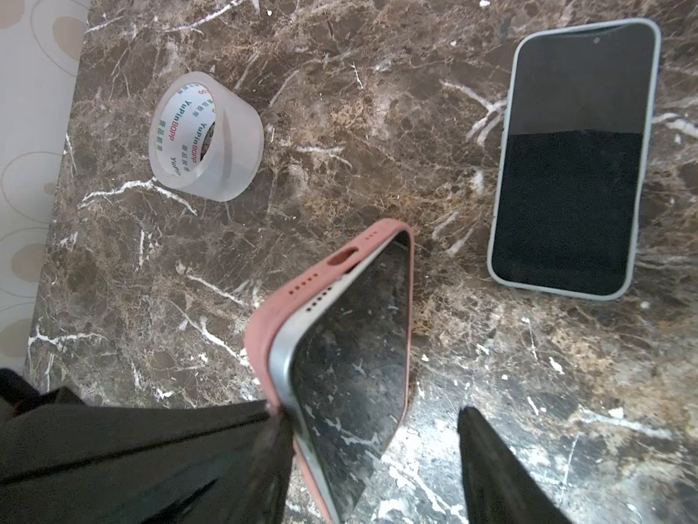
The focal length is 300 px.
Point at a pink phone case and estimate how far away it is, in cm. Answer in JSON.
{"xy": [295, 294], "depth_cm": 8.7}
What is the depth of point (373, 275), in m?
0.10
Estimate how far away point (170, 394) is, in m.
0.31
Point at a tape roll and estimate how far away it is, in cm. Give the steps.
Pixel: (188, 119)
Edge pixels: (151, 120), (262, 151)
Apparent size = sqrt((262 - 151)^2 + (151 - 120)^2) = 115 px
Physical size: about 10.5 cm
Distance = focal length * physical size / apparent size = 300 * 10.5 / 115 = 27.4 cm
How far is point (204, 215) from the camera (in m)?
0.31
